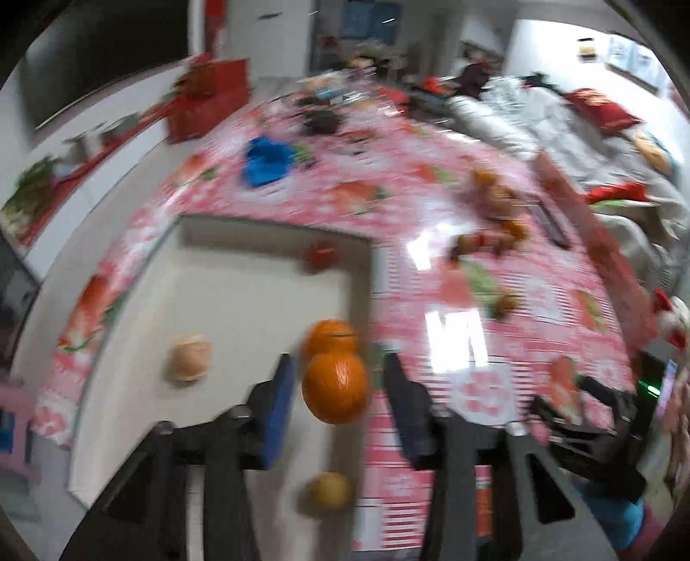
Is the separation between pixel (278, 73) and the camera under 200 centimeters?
Nope.
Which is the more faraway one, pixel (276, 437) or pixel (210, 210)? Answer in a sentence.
My answer is pixel (210, 210).
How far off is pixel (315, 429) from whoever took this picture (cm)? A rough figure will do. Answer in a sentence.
I'd estimate 17 centimeters.
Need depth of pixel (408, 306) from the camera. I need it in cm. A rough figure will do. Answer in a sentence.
The camera is 24 centimeters from pixel (408, 306).
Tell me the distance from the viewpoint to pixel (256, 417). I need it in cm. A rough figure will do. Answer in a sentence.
I'd estimate 8 centimeters.
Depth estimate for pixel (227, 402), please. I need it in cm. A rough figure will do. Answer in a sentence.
That's 17 centimeters.
